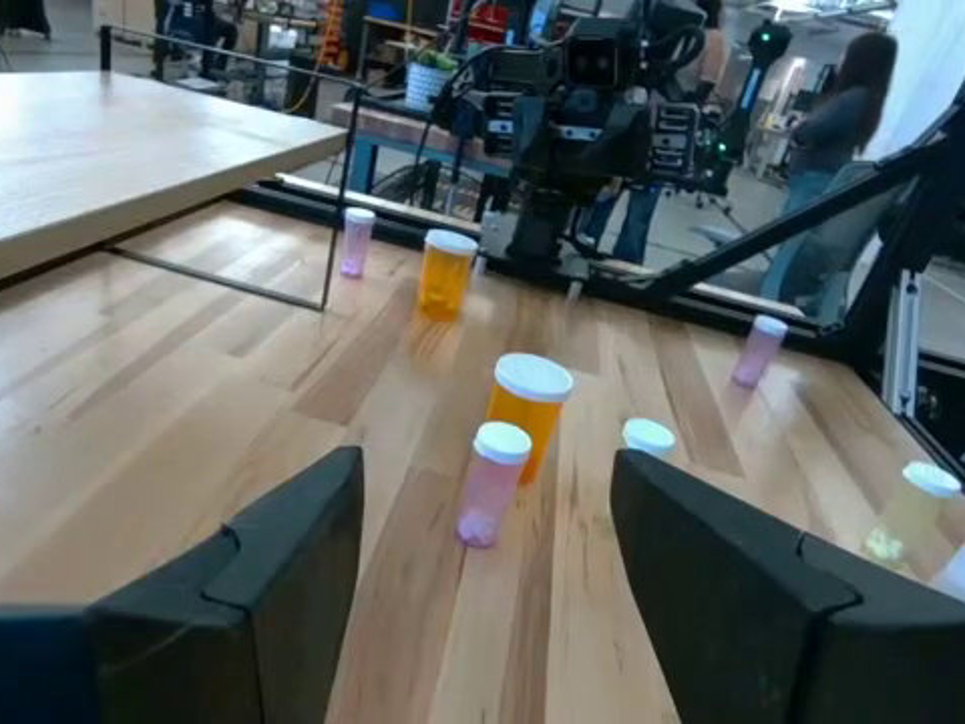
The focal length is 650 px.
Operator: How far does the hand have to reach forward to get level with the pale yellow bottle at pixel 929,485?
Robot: 22.5 cm
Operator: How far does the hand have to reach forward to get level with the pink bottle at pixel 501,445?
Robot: 18.0 cm
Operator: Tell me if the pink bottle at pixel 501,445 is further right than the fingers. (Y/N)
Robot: Y
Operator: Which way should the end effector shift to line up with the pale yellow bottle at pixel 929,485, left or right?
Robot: right
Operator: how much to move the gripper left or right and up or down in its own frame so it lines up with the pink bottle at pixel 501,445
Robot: right: 1.8 cm, then down: 8.4 cm
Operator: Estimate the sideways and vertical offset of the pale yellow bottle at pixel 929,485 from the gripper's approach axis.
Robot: right: 26.6 cm, then down: 13.2 cm
